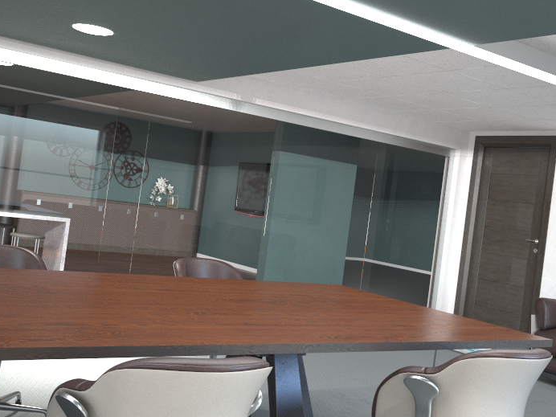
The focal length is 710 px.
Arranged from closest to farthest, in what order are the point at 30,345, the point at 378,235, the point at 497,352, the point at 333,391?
the point at 30,345 < the point at 497,352 < the point at 333,391 < the point at 378,235

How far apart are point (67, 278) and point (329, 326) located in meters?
1.11

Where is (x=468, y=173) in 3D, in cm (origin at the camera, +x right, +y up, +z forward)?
(213, 39, 791)

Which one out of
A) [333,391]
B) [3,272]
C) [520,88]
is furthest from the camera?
[520,88]

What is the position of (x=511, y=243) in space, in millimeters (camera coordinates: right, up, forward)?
(2441, -361, 7429)

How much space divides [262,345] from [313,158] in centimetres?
483

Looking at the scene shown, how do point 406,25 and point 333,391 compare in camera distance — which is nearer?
point 406,25

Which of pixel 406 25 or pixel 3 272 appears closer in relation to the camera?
pixel 3 272

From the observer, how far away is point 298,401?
281 cm

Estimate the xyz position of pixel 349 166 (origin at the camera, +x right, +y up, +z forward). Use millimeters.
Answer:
(718, 418, 7093)

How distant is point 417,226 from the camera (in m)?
7.71

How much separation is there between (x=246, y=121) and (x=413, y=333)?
400 centimetres

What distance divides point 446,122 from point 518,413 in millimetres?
5510

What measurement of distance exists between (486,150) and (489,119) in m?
0.97

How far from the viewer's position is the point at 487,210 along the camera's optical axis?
7718mm

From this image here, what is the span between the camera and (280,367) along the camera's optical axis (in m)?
2.80

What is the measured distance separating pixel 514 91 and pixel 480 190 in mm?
2546

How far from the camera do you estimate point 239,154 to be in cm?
634

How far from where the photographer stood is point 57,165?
542 cm

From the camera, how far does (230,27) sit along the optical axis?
3.85 meters

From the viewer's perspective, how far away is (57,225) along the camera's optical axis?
5457mm

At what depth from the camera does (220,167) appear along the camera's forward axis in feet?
20.5

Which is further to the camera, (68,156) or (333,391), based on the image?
(68,156)
